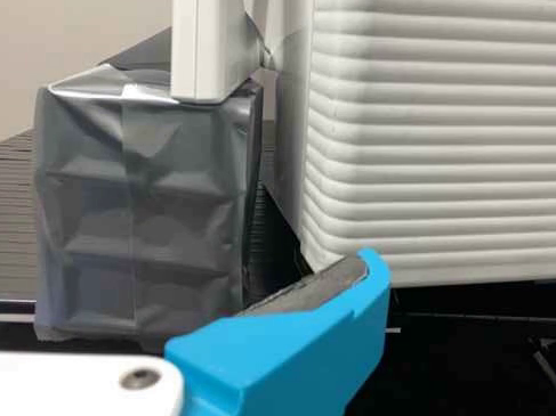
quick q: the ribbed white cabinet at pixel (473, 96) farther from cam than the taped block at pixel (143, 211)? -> no
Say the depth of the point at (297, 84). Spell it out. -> twenty-three centimetres
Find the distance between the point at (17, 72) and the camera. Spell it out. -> seventy-four centimetres
